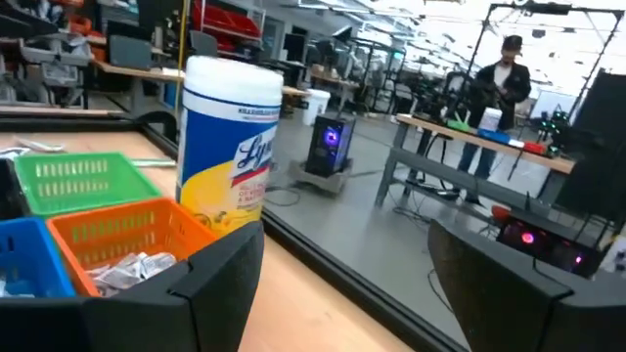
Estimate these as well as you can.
Question: Say whether I should move up or down, in my camera's view, to point at the blue bin near <33, 273>.
Answer: Down

Question: How far must the arm move sideways so the gripper is aligned with the blue bin near <33, 273> in cm?
Answer: Left 22.9 centimeters

Question: side-to-side offset of the orange bin near <149, 226> from fingertips
I need it in cm.
Answer: Left 17.1 centimeters

Question: In the approach direction, what's the distance between the fingertips and the blue bin near <33, 273> in cm?
Answer: Around 10.6 centimeters

Question: After a 42 centimeters push forward along its pointing axis, is the end effector still shy of the orange bin near <149, 226>? Yes or no?
Answer: No

